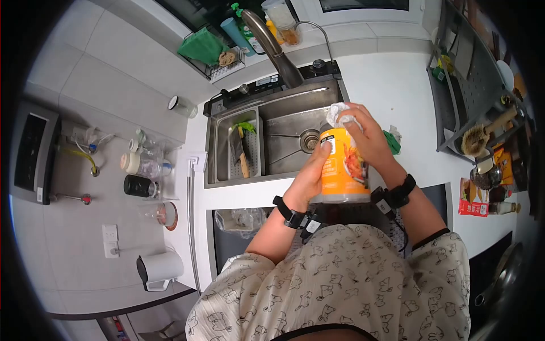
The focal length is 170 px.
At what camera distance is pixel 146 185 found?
74.0 cm

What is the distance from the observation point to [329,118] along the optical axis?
0.973ft

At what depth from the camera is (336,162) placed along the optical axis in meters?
0.294

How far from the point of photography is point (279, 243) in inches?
13.37

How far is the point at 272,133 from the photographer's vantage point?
933 millimetres

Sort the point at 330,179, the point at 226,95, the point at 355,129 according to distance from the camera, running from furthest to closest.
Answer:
the point at 226,95
the point at 330,179
the point at 355,129

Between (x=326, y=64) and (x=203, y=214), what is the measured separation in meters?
0.840

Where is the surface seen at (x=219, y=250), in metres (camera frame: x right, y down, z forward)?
(-0.294, 0.387, 0.816)

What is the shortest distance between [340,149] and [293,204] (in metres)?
0.137

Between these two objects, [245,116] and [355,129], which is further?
[245,116]

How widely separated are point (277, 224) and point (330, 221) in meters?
1.079

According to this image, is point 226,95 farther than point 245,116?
No

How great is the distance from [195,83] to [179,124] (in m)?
0.260

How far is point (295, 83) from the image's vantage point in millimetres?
391

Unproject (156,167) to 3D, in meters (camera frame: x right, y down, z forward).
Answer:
(-0.590, -0.041, 0.716)

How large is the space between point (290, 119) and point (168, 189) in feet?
2.613

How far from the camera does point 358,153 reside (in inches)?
11.12

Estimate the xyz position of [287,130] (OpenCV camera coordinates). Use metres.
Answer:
(0.064, -0.234, 0.879)

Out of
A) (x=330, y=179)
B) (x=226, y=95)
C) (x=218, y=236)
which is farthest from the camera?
(x=218, y=236)

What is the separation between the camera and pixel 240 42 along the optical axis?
23.31 inches

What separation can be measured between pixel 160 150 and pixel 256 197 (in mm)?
568

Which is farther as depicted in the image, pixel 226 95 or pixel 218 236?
pixel 218 236

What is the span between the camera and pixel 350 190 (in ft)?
0.936
